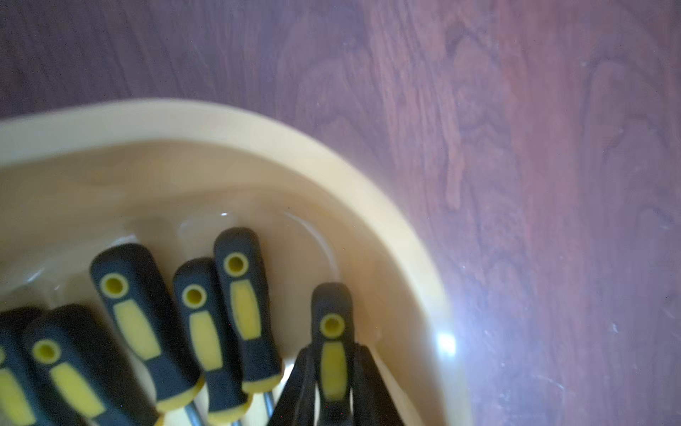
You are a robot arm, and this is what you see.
nearest pick (the surface at (613, 154), the surface at (130, 268)): The surface at (130, 268)
straight-line distance the surface at (416, 109) to the surface at (219, 348): 4.8 inches
the surface at (225, 56) z distance from camera: 3.8 inches
distance between the surface at (613, 154) and the surface at (225, 56): 7.2 inches
the surface at (67, 293)–the surface at (130, 268) distance: 1.5 inches
camera range to the surface at (67, 293): 3.7 inches
viewer distance to the surface at (416, 109): 4.1 inches
